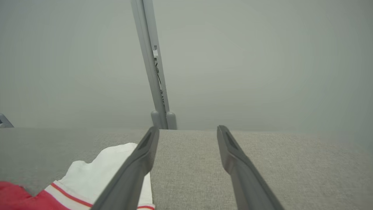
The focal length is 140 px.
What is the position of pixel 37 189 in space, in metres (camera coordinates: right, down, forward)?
(-0.224, 0.111, 0.206)

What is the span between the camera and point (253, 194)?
60 millimetres

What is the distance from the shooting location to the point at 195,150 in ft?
0.859

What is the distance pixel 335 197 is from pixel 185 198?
19.0 centimetres

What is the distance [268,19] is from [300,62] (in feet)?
0.574

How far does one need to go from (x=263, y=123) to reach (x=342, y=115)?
0.278 metres

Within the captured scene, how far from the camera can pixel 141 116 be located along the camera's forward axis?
0.688 m

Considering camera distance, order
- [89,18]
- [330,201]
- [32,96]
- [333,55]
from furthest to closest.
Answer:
[32,96]
[89,18]
[333,55]
[330,201]

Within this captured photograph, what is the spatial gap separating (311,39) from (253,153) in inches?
16.60

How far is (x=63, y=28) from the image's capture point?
0.524 m

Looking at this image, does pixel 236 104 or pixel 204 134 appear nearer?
pixel 204 134

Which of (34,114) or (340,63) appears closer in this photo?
(340,63)

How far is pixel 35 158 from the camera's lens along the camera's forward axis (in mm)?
269

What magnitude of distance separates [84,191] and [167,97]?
45.7 cm

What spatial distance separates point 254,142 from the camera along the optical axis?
27.5 cm

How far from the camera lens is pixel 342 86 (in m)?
0.458

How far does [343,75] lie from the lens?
44.0 cm

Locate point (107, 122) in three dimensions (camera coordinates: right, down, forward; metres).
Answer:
(-0.405, 0.034, 0.742)

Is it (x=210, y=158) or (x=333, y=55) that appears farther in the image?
(x=333, y=55)

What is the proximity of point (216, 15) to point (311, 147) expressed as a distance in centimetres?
42.1

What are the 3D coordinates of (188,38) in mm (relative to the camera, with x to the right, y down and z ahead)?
(9, -257, 473)

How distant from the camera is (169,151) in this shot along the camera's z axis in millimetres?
262

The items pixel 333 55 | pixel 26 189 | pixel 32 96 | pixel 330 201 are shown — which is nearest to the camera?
pixel 330 201
